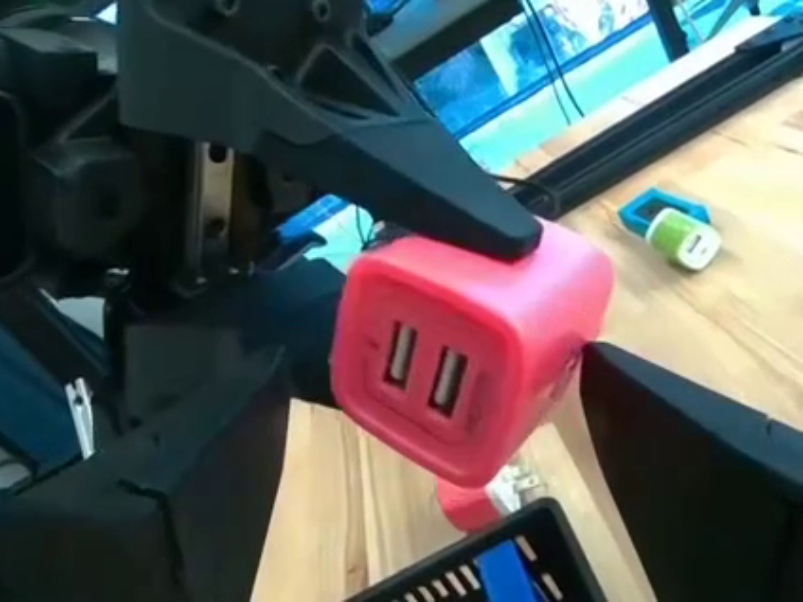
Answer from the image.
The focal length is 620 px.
Prompt: What distance is the red plug block at pixel (466,326) from the camera at?
1: 1.6cm 2: 8.5cm 3: 4.9cm 4: 2.8cm
Response: 2

Prompt: Gripper-frame vertical error to the red plug block at pixel (466,326)?
Response: 1.7cm up

